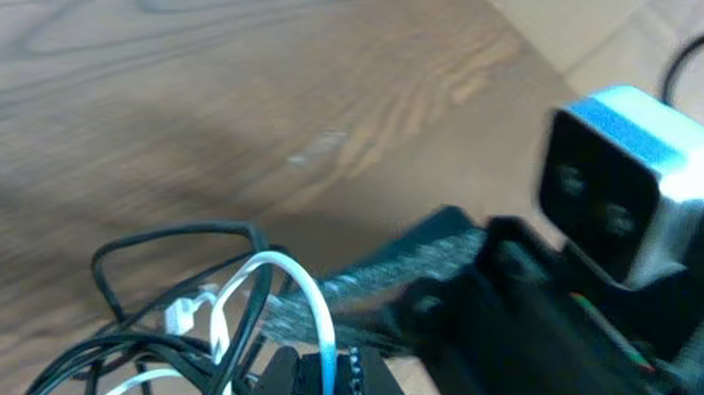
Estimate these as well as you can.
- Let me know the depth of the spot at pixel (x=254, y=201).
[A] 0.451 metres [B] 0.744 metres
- A
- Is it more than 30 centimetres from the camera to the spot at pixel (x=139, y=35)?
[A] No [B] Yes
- B
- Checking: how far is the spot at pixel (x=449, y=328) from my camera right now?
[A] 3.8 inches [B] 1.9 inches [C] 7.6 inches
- C
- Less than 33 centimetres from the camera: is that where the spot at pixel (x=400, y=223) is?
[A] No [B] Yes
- A
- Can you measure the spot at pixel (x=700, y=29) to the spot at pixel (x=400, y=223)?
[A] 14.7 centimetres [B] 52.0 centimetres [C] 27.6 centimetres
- B
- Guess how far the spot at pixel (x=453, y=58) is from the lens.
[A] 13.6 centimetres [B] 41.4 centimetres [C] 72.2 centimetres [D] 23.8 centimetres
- C
